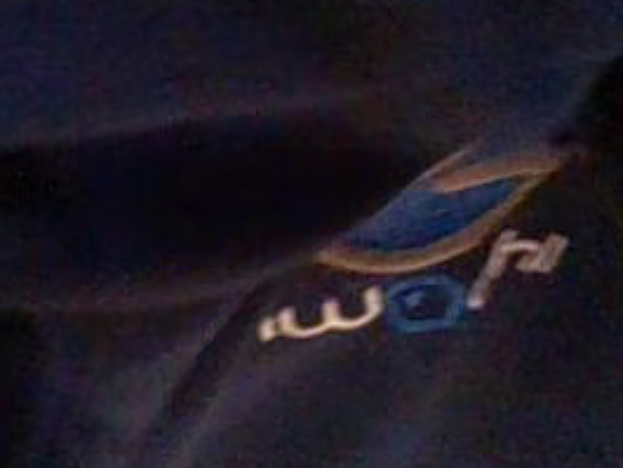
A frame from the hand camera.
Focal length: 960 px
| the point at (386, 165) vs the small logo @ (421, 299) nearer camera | The point at (386, 165). |
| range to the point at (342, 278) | 4.7 inches. |
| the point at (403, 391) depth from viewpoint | 5.2 inches. |
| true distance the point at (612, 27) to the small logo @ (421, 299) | 2.5 inches. |
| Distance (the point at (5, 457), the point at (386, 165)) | 1.4 inches. |
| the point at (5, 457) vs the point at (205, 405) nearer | The point at (5, 457). |
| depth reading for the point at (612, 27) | 2.5 inches. |
